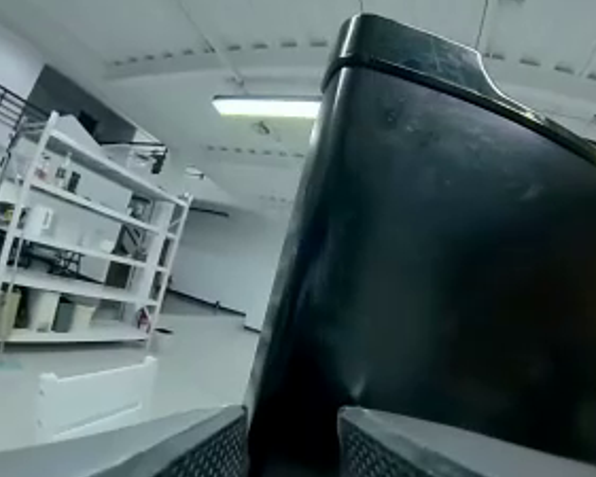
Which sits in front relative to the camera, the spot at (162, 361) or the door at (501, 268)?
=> The door at (501, 268)
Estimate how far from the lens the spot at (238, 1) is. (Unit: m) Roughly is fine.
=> About 1.9 meters
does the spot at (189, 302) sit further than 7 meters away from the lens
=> No
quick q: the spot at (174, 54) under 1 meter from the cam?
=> No
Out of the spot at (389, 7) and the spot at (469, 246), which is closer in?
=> The spot at (469, 246)
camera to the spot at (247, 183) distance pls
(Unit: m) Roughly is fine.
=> About 5.2 meters
